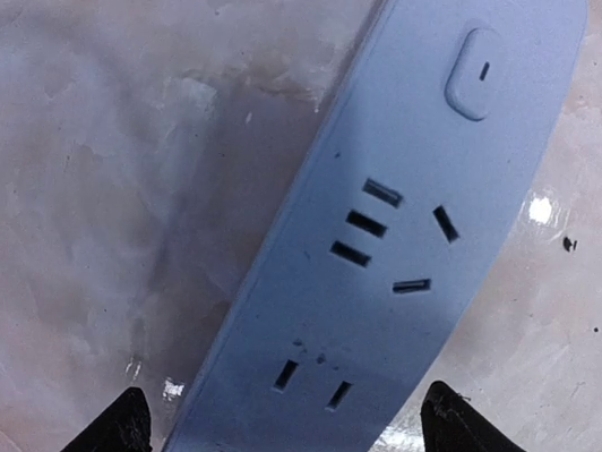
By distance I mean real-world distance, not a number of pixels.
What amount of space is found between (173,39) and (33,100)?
4.4 centimetres

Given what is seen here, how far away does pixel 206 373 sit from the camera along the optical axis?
0.078m

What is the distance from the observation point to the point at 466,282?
3.01 inches

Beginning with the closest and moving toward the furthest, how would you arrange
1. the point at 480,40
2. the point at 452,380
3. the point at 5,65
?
the point at 480,40
the point at 5,65
the point at 452,380

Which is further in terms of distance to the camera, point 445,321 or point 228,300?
point 228,300

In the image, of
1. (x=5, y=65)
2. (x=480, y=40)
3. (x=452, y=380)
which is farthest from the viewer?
(x=452, y=380)

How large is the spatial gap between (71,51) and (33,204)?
0.044 m

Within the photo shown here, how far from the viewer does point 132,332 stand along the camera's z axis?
10.5 centimetres

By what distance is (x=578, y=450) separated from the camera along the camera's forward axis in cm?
12.7

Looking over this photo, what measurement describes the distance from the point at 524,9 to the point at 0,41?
13.7 cm

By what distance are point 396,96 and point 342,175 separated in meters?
0.017

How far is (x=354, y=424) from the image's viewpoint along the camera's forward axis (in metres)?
0.082

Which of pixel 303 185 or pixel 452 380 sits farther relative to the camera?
pixel 452 380

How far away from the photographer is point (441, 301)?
3.02 inches

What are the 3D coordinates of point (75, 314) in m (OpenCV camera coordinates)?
(-0.066, 0.027, 0.103)

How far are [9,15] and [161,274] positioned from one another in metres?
0.091

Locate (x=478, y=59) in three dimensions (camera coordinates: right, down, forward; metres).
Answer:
(0.034, -0.031, 0.067)

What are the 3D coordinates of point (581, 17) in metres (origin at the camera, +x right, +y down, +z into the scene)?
(0.064, -0.046, 0.066)

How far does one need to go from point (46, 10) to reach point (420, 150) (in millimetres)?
105

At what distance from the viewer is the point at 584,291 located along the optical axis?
0.110 meters

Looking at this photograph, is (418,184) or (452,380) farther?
(452,380)

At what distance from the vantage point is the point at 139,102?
92 mm

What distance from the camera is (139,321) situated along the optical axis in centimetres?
10.4
